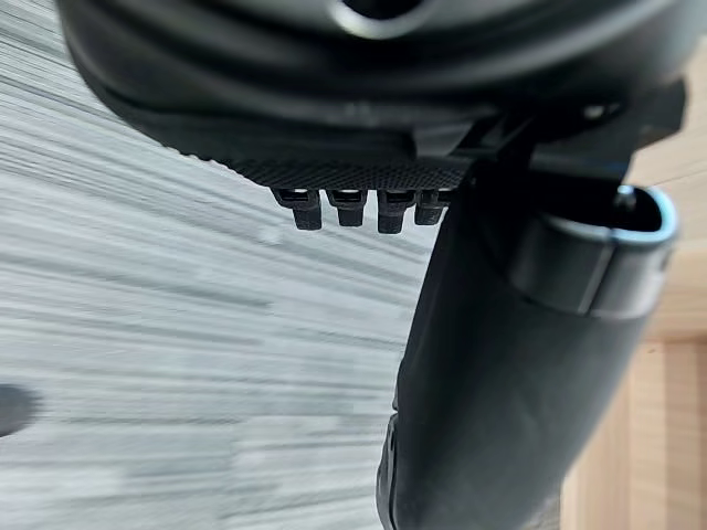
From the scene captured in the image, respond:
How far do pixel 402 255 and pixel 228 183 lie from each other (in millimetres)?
426

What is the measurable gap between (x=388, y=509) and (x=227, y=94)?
86 mm

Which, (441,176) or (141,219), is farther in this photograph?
(141,219)

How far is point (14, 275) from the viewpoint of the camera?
0.434 metres

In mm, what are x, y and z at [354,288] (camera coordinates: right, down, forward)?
(-31, 17, 735)

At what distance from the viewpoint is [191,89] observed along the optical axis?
4.4 cm

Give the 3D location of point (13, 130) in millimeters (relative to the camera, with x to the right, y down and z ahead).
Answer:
(-497, -211, 447)

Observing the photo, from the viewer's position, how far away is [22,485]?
0.412m

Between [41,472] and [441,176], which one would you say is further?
[41,472]

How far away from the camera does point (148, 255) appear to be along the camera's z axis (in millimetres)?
522

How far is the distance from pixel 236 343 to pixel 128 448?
208 millimetres

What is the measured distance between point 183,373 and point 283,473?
0.853 ft

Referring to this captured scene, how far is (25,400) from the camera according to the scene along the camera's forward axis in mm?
426

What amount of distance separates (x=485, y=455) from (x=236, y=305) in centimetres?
59.4

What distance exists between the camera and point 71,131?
0.485 metres

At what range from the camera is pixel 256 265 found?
617 millimetres

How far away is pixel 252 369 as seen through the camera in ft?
1.947

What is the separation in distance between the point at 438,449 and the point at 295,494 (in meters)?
0.690

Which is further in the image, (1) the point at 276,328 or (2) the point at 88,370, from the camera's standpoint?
(1) the point at 276,328

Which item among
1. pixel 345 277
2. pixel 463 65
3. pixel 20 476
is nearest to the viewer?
pixel 463 65

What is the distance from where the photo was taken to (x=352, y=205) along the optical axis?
136 mm

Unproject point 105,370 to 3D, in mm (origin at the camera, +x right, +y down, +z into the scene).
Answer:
(-382, 130, 477)

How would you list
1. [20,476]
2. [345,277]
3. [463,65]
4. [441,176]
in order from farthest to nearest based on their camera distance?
[345,277] > [20,476] > [441,176] > [463,65]
